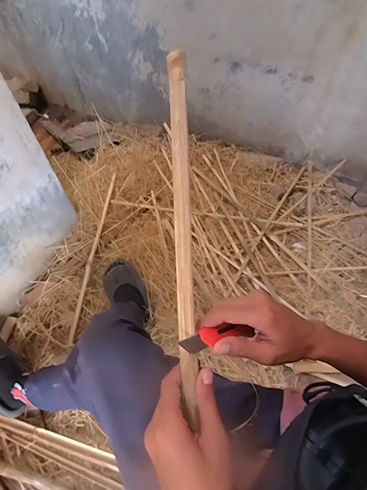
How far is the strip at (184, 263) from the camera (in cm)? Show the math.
Opposite edges: (174, 49), (191, 428)
Physical size ≈ 41.6 cm
Apparent size = √((191 - 174)² + (428 - 49)²) = 379 px
Focal length ≈ 290 px
Depth = focal length × physical size / apparent size = 290 × 41.6 / 379 = 31.8 cm
